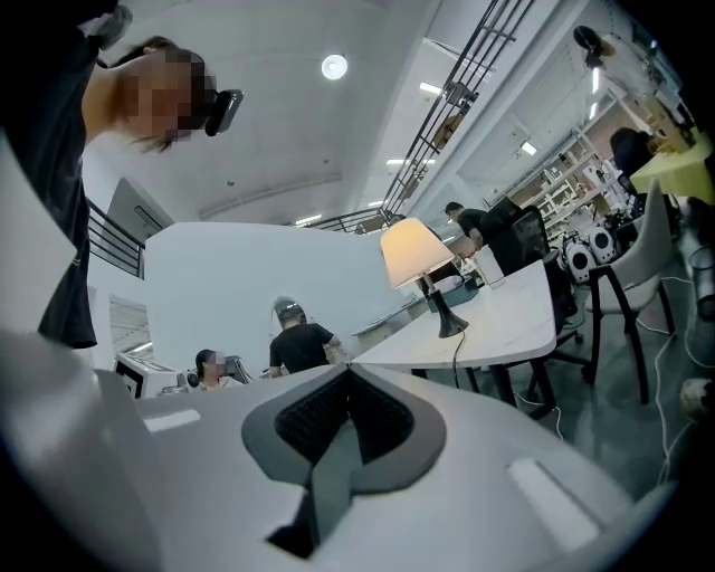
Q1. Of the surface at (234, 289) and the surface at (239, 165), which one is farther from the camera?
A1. The surface at (239, 165) is deeper.

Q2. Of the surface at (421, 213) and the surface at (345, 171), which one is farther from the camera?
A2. The surface at (345, 171) is deeper.

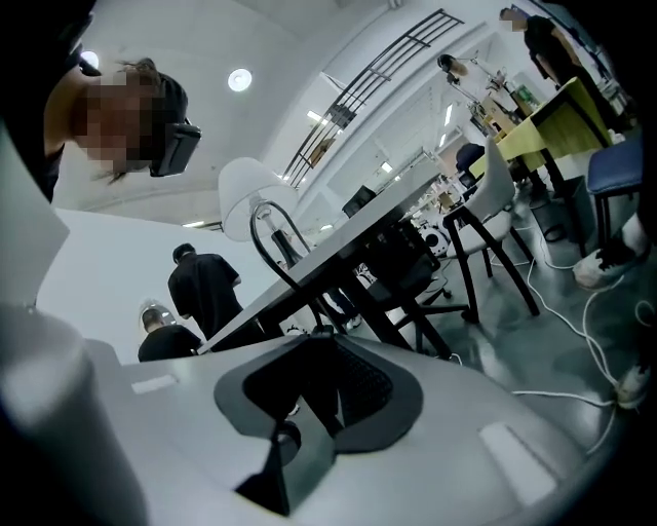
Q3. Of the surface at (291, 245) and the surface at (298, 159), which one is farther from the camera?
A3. The surface at (298, 159) is deeper.

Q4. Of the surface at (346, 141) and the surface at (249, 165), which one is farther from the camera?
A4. The surface at (346, 141) is deeper.

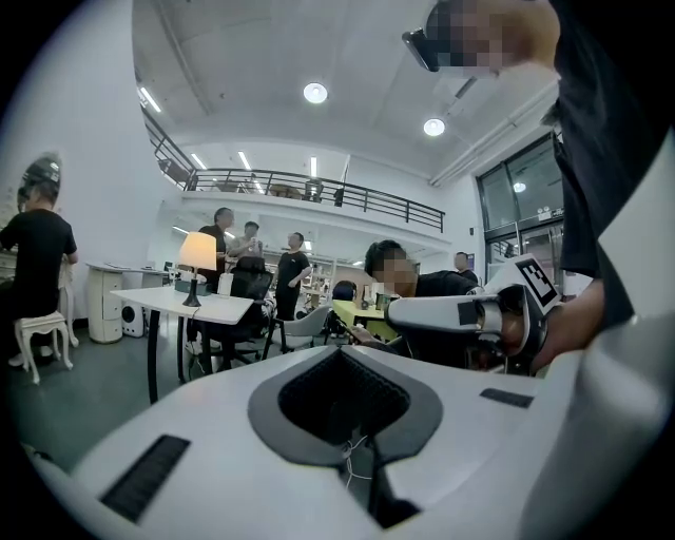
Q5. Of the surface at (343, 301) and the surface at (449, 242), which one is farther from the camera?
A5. The surface at (449, 242) is deeper.

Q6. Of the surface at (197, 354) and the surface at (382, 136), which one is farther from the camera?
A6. The surface at (382, 136) is deeper.

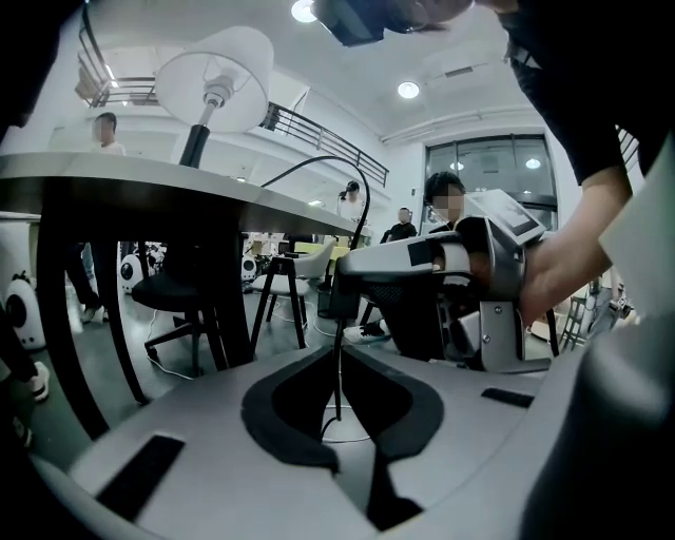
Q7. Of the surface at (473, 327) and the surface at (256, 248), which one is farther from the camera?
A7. The surface at (256, 248) is deeper.

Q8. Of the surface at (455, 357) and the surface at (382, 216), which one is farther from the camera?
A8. The surface at (382, 216) is deeper.

